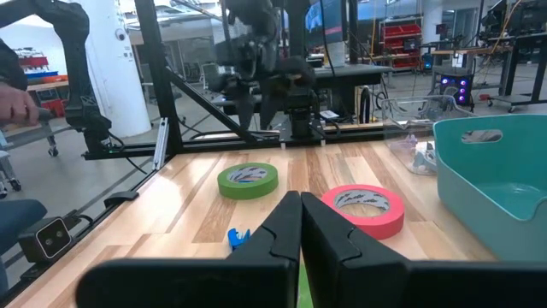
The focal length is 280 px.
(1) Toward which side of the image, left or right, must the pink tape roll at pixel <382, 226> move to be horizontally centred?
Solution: left
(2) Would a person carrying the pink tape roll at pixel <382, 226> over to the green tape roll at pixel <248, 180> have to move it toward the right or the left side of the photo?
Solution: left
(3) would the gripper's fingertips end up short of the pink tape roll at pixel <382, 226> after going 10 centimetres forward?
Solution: Yes
